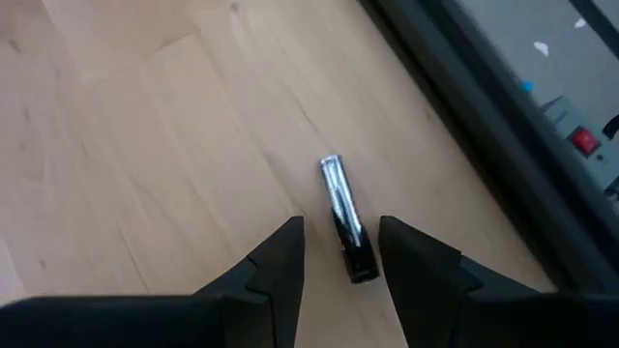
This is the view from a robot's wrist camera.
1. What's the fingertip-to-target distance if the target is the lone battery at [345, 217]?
~0.005 meters
